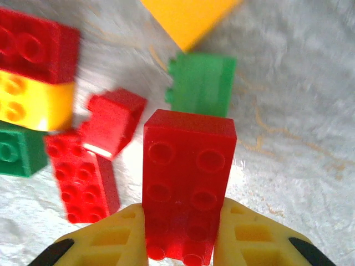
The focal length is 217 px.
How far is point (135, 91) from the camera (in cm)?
13.4
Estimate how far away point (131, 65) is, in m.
0.130
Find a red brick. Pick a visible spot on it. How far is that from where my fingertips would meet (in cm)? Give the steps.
Where the fingertips would meet: at (180, 215), depth: about 9.3 cm
Red brick: at (187, 161), depth: about 7.5 cm
Forward = object depth - fingertip depth = 7.5 - 9.3 = -1.8 cm
Right of the fingertips: about 0.2 cm
Down from the fingertips: about -2.6 cm
Straight-line distance = sqrt(forward^2 + right^2 + down^2) = sqrt((-1.8)^2 + 0.2^2 + (-2.6)^2) = 3.2 cm
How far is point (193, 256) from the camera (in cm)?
9.0
